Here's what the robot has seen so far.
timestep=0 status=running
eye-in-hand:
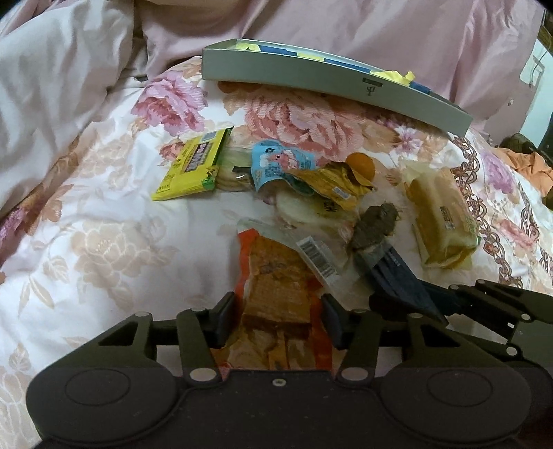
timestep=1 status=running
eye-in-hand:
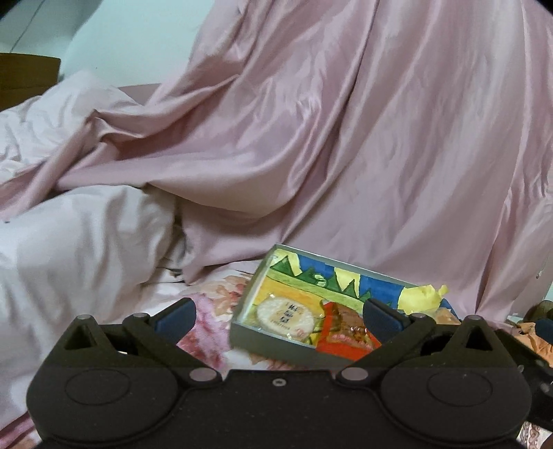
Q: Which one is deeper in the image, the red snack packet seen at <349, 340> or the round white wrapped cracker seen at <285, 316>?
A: I'd go with the round white wrapped cracker.
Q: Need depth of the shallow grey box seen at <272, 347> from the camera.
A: Depth: 25.2 cm.
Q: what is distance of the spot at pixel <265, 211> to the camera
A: Its depth is about 42.1 cm.
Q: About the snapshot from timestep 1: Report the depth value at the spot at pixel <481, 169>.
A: Approximately 43.1 cm.
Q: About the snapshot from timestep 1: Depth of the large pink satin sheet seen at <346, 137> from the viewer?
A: It's roughly 42.2 cm from the lens.
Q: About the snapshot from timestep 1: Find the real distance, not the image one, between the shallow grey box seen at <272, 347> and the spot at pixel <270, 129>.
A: It comes to 35.5 cm.
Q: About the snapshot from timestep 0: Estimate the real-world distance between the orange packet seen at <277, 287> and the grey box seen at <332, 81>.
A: Roughly 21.8 cm.
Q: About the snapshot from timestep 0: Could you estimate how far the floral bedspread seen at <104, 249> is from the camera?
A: Approximately 15.5 cm.
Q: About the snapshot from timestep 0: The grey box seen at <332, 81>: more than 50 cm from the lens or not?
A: nope
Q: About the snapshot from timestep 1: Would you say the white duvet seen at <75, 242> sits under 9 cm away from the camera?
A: nope
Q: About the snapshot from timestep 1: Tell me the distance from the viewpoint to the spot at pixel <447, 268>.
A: About 56.0 cm.
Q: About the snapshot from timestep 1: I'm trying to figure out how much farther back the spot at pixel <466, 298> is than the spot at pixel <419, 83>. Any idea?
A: The spot at pixel <466, 298> is 10.8 cm farther back.
